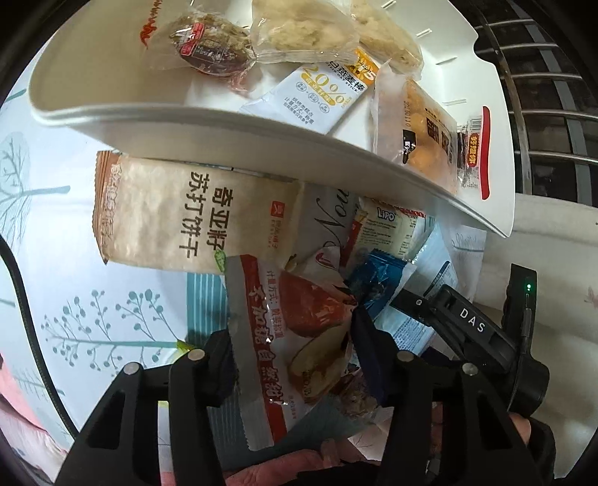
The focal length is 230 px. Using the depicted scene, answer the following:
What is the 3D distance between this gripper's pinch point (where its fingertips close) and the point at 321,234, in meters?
0.06

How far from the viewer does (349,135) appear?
150mm

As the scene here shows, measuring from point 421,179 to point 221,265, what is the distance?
0.344 feet

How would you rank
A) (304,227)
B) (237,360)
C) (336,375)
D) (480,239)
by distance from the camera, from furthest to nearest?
(480,239) → (304,227) → (336,375) → (237,360)

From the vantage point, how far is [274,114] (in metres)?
0.11

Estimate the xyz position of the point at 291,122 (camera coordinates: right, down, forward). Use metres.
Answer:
(-0.003, -0.073, 0.115)

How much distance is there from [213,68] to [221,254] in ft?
0.34

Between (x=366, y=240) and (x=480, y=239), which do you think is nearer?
(x=366, y=240)

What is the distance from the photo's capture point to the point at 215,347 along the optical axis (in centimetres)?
8.2

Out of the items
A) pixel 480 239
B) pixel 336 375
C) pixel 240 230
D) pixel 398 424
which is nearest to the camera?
pixel 398 424

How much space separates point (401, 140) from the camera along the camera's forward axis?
0.423 ft

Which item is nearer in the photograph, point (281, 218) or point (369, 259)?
point (281, 218)

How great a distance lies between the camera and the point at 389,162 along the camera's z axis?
63 millimetres

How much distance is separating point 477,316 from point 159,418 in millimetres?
249

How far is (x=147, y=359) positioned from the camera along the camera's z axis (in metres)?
0.12

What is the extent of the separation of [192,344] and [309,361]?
0.09 meters

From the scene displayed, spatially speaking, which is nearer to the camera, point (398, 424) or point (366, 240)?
point (398, 424)

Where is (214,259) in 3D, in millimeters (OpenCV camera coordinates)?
(-45, 4, 119)

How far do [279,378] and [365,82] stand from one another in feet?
0.62

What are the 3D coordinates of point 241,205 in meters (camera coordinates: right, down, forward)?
(-0.030, -0.025, 0.121)

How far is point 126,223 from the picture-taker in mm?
96

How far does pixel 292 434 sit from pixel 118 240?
24.0cm

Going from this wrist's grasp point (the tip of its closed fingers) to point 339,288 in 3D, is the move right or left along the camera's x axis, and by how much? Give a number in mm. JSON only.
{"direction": "right", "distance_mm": 22}

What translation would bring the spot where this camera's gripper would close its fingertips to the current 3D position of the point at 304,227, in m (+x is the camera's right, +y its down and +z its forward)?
(0.005, -0.052, 0.023)

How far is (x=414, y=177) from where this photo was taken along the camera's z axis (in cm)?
6.9

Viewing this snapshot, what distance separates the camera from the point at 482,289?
0.31 m

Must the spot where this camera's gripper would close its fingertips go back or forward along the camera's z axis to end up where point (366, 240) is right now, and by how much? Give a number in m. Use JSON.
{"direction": "forward", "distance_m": 0.027}
